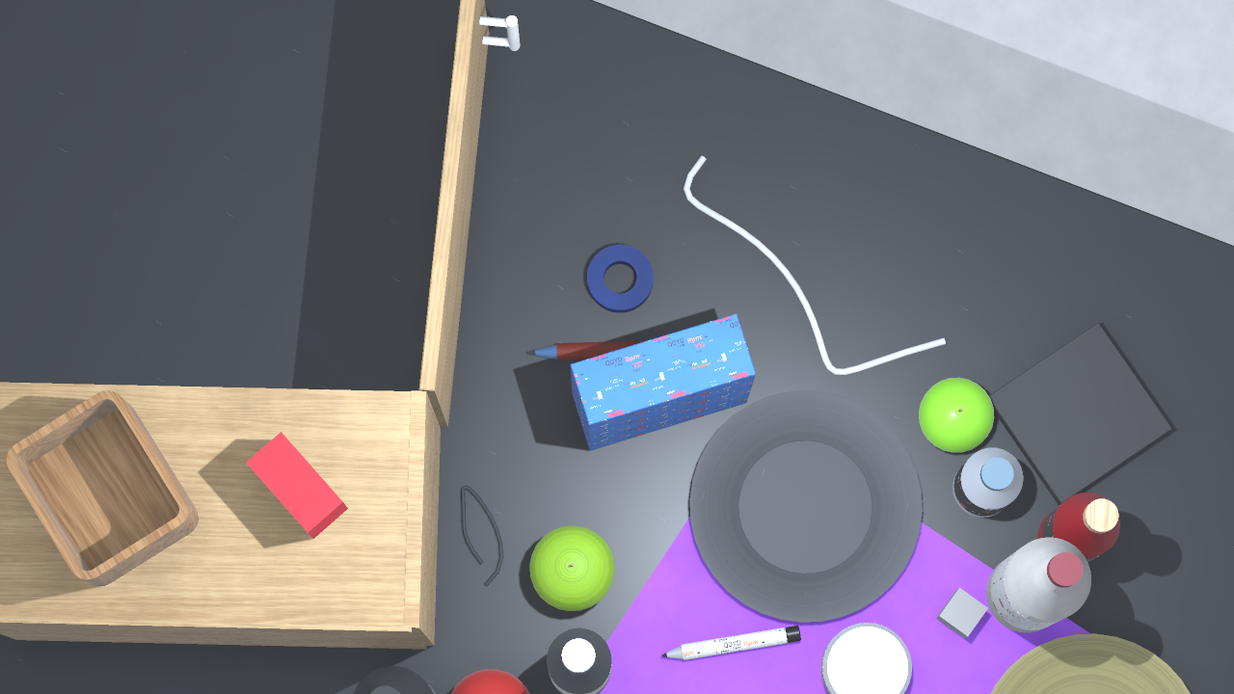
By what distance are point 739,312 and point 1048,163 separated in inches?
35.92

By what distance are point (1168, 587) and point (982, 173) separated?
1.448 feet

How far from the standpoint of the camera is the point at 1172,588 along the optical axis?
11.216 feet

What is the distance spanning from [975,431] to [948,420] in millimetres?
28

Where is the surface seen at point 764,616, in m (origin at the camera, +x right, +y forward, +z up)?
(0.142, 3.413, -0.259)

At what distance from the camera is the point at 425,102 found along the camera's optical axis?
3482 mm

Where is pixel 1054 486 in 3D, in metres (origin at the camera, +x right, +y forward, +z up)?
(0.420, 3.411, -0.134)

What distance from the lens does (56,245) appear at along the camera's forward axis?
346.1 cm

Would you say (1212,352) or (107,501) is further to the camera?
(1212,352)

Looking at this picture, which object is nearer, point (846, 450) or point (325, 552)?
point (325, 552)

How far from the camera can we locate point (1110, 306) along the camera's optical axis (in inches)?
136.09

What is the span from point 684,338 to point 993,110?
3.724 ft

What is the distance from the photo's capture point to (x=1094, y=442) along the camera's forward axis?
3.417 m

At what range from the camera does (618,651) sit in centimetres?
340.8

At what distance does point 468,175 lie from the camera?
335.9 cm

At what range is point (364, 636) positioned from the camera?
3.221m

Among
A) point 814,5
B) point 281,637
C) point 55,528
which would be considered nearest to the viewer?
point 55,528
